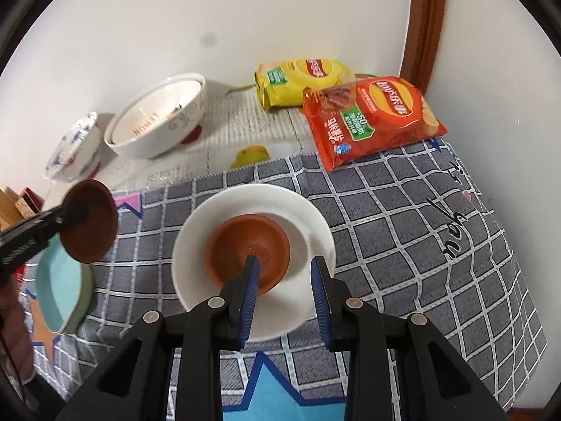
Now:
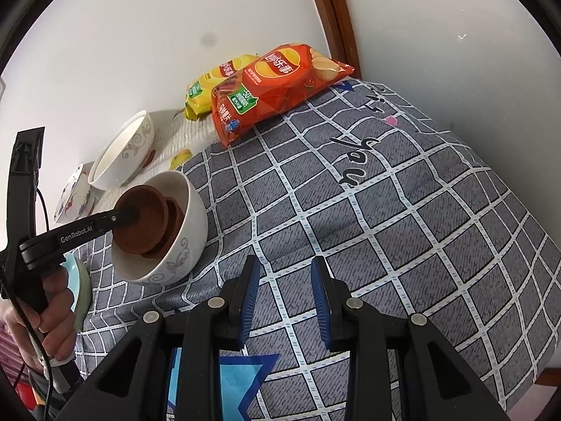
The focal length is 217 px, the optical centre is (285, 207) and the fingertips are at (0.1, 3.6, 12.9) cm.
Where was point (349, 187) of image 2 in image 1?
[449, 258]
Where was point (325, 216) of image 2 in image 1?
[432, 280]
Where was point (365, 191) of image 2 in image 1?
[458, 264]
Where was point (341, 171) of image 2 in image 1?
[443, 241]
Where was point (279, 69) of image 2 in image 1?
[394, 105]
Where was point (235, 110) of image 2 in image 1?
[349, 132]
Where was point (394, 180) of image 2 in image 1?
[472, 258]
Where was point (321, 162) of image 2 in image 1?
[425, 224]
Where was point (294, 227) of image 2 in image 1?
[412, 287]
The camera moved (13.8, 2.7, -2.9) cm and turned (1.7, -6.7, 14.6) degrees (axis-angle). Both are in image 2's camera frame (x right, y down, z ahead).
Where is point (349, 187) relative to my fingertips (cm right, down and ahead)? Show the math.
Match in image 1: (449, 258)
Lens distortion: too large to triangulate
Depth: about 17.2 cm
Right of the camera = (x - centre x) * depth / focal length = (349 - 285) * 17.2 / 217 = 5.1 cm
Down from the camera = (y - centre y) * depth / focal length = (187 - 207) * 17.2 / 217 = -1.6 cm
From the fingertips = (right, down, depth) - fingertips = (5.1, -1.6, 17.2) - (0.1, 3.6, 12.9) = (5.0, -5.2, 4.3) cm
If I closed now, would that point be between the fingertips? no
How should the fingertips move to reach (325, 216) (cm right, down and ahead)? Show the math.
Match in image 1: (432, 280)
Lens distortion: too large to triangulate
Depth: about 16.9 cm
Right of the camera = (x - centre x) * depth / focal length = (325 - 285) * 16.9 / 217 = 3.1 cm
Down from the camera = (y - centre y) * depth / focal length = (216 - 207) * 16.9 / 217 = 0.7 cm
From the fingertips = (right, down, depth) - fingertips = (3.1, 0.7, 16.9) - (0.1, 3.6, 12.9) = (3.0, -2.9, 4.0) cm
If I closed now, would that point be between the fingertips? no
